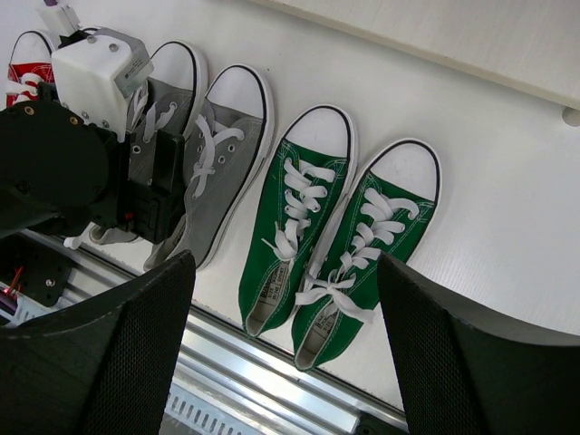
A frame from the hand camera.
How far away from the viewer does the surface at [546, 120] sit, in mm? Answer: I'd say 369 mm.
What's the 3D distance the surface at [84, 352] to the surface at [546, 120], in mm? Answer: Roughly 449 mm.
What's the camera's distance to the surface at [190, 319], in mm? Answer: Maybe 438 mm.
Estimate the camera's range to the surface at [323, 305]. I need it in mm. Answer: Roughly 345 mm from the viewpoint.
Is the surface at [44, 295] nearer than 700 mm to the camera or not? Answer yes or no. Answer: yes
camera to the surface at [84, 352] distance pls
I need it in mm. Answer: The camera is 70 mm from the surface at [84, 352].
